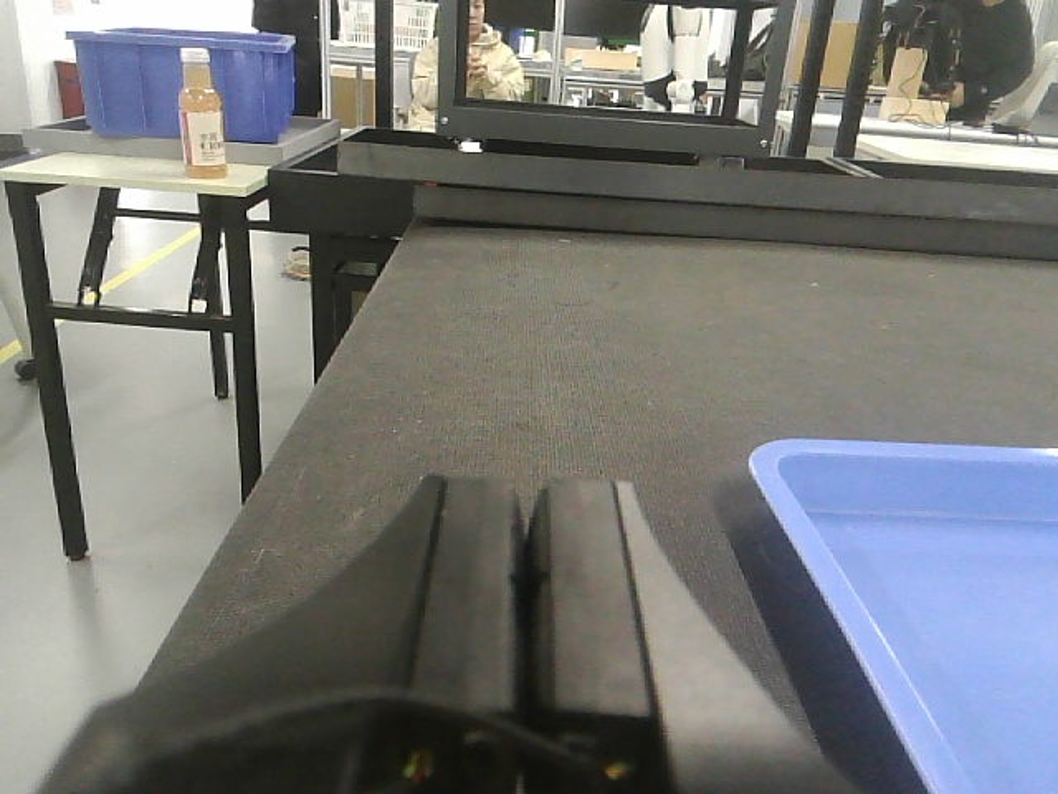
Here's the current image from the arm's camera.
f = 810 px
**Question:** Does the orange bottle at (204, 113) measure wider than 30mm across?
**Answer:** yes

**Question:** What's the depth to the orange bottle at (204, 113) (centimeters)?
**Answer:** The orange bottle at (204, 113) sits about 119.5cm away.

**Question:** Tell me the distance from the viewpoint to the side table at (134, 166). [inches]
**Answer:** I'd say 49.4in.

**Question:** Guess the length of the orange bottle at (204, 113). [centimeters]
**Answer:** It comes to about 18.0cm.

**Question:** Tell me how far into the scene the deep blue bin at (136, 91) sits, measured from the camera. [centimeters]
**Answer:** About 130.0cm.

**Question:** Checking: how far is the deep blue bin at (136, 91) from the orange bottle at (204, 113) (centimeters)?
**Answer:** I'd say 19.1cm.

